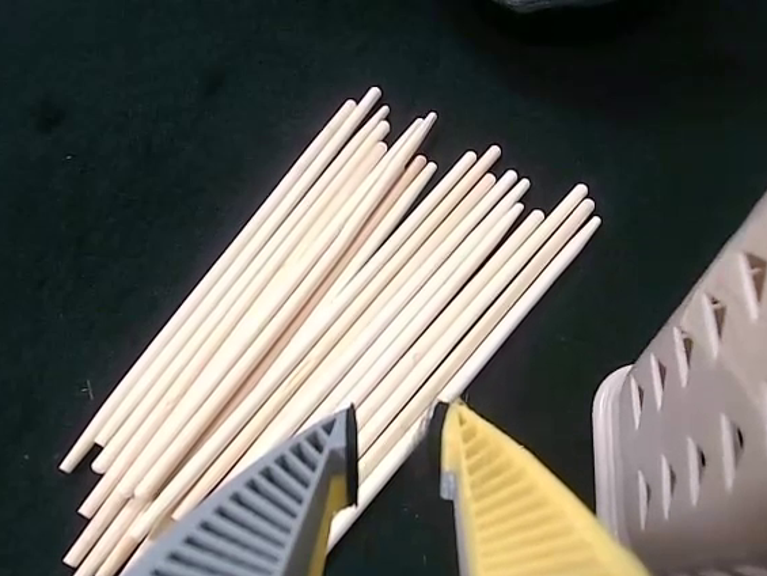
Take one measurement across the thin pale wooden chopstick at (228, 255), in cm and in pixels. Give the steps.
True span ≈ 19.5 cm
Endpoints: (63, 469), (349, 100)
Apparent span = sqrt((349 - 63)^2 + (469 - 100)^2) = 467 px
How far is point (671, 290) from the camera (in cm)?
23.6
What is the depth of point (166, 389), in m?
0.213
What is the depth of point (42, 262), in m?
0.247
